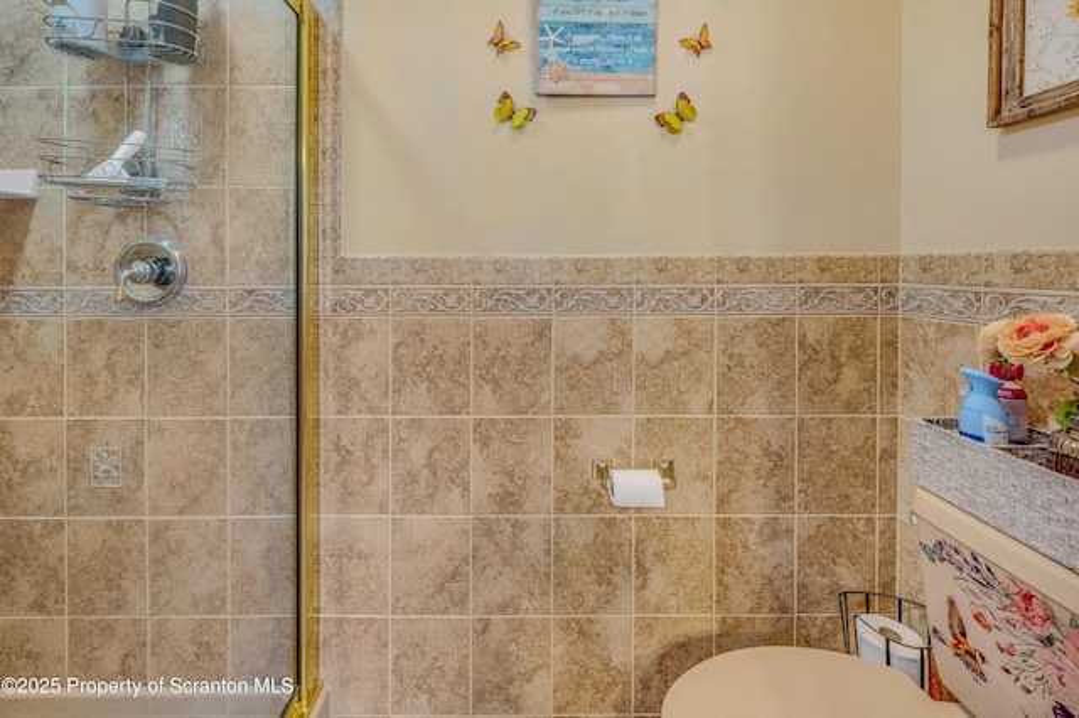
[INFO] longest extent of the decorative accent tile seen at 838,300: 0.5 ft
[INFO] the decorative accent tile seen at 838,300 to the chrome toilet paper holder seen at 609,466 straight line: 1.9 ft
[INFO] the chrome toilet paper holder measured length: 0.5 ft
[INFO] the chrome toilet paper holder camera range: 5.3 ft
